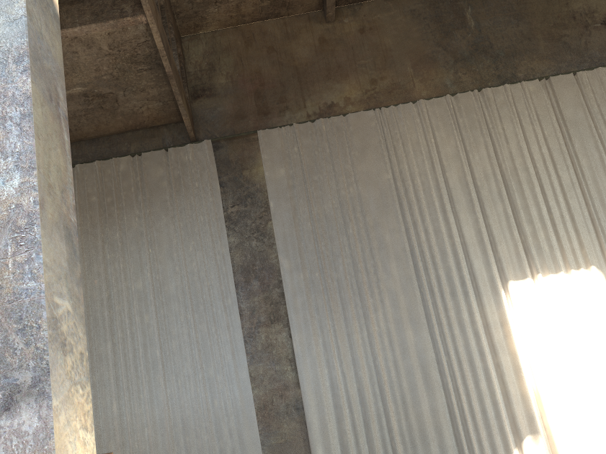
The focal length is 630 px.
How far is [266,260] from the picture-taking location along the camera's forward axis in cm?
1261

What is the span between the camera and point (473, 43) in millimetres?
14610

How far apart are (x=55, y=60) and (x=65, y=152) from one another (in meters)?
0.70

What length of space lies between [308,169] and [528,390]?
19.8 feet

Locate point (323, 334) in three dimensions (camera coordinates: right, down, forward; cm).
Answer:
(40, 202, 1177)

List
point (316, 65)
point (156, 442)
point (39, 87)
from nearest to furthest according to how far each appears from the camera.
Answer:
point (39, 87) < point (156, 442) < point (316, 65)

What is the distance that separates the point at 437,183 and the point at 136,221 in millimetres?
6087

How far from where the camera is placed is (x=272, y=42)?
1483cm

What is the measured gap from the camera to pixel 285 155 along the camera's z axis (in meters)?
13.4

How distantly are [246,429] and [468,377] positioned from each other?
4153mm

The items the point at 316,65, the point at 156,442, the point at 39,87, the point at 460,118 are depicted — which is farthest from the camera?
the point at 316,65

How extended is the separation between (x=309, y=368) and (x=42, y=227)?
8.56 m

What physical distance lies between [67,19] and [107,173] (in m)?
3.56

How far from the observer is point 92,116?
13331 millimetres

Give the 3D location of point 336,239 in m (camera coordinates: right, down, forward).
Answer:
(0.65, 0.26, 12.53)

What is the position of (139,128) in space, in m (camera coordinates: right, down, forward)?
(-3.51, -2.09, 13.96)

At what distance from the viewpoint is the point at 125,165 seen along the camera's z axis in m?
13.4

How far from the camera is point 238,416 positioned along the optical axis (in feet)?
36.5

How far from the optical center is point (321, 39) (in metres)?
14.8

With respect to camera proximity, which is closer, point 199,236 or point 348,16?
point 199,236

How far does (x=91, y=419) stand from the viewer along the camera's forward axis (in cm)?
356

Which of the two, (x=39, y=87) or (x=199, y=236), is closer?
(x=39, y=87)

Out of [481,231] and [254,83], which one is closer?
[481,231]
